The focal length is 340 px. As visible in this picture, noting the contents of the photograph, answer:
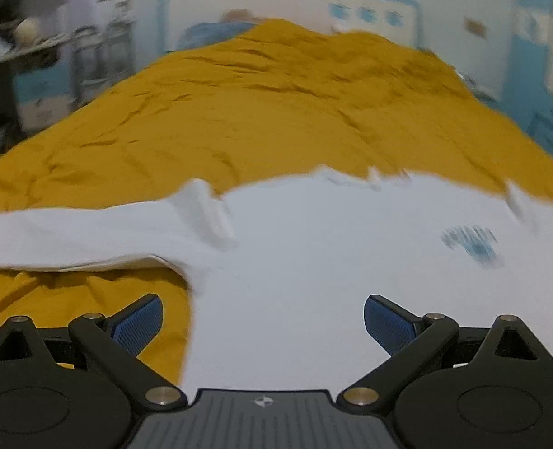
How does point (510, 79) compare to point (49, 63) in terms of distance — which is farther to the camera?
point (510, 79)

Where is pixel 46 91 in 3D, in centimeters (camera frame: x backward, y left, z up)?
(-154.1, 134.7, 78.1)

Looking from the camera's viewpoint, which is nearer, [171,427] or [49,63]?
[171,427]

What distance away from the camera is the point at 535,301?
307 millimetres

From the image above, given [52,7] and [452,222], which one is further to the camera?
[52,7]

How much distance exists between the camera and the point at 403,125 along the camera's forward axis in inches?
32.13

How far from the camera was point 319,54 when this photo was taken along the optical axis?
138.6cm

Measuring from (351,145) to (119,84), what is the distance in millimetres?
825

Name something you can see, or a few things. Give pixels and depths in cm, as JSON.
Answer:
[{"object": "bedspread", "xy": [261, 110], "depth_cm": 88.9}, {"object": "sweatshirt", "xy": [352, 278], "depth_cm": 36.0}]

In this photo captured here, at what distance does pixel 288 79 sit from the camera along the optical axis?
3.956 ft

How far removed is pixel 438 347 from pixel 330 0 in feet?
6.845

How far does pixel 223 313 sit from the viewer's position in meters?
0.304

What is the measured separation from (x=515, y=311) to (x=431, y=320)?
0.302 metres

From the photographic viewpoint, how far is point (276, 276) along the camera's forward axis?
0.361 meters

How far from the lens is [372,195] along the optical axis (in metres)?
0.533

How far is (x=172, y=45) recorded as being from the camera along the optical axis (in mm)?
1767

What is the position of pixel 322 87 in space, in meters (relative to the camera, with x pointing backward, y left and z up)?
(-1.143, -0.170, 0.492)

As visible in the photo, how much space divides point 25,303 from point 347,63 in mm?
1458
